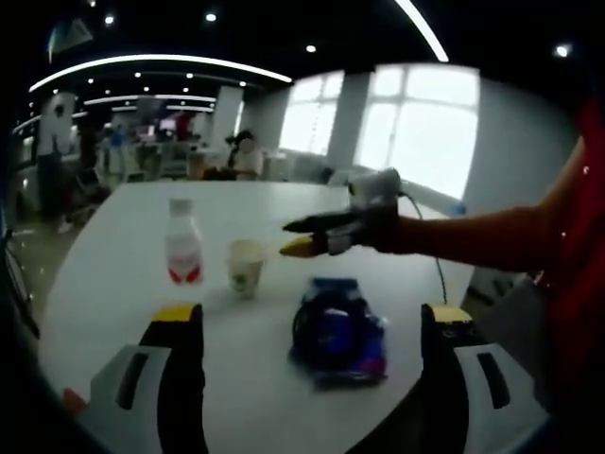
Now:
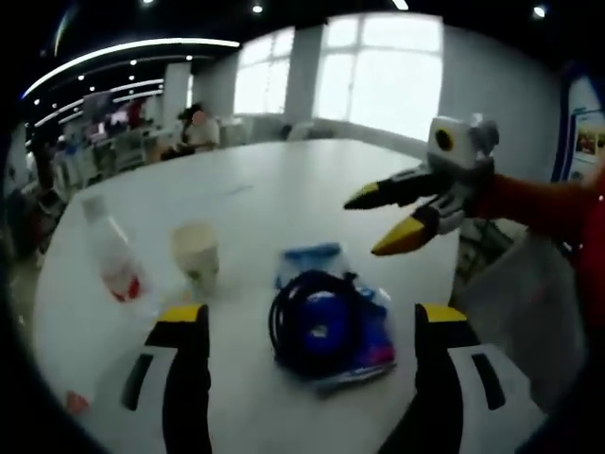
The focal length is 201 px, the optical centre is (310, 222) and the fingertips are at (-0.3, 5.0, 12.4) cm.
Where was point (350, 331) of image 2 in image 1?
[353, 343]
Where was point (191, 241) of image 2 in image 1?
[244, 254]
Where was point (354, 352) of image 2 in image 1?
[353, 358]
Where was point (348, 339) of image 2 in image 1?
[351, 348]
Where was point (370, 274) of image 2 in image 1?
[378, 306]
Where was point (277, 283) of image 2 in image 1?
[303, 299]
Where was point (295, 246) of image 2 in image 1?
[323, 275]
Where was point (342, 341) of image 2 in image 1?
[346, 349]
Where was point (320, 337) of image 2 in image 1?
[329, 343]
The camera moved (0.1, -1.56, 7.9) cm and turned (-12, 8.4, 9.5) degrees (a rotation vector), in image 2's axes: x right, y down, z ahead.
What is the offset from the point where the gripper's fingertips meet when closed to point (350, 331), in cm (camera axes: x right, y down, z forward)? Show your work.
In image 1: (353, 343)
Lens distortion: too large to triangulate
Depth ≈ 19.7 cm
Right of the camera ≈ 4.4 cm
Down from the camera ≈ 12.2 cm
Offset = (right, down, depth) - fingertips = (4.4, 12.2, 19.7) - (-0.3, 5.0, 12.4) = (4.7, 7.2, 7.3) cm
Between the fingers? no
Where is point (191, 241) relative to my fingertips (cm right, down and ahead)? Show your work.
In image 1: (244, 254)
Lens distortion: too large to triangulate
Depth ≈ 21.7 cm
Right of the camera ≈ -14.8 cm
Down from the camera ≈ 2.4 cm
Offset = (right, down, depth) - fingertips = (-14.8, 2.4, 21.7) - (-0.3, 5.0, 12.4) = (-14.5, -2.6, 9.3) cm
Between the fingers? no
